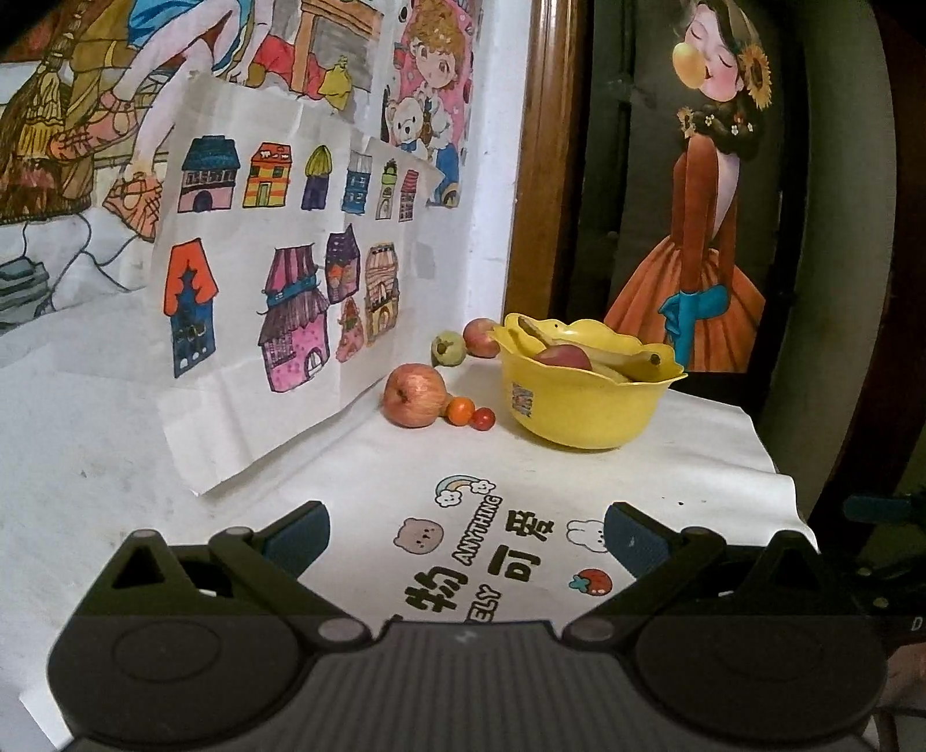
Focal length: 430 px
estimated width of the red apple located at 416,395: 0.065 m
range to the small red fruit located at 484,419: 0.458 m
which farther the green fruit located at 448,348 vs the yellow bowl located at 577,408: The green fruit
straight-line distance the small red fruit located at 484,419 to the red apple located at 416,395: 0.080 m
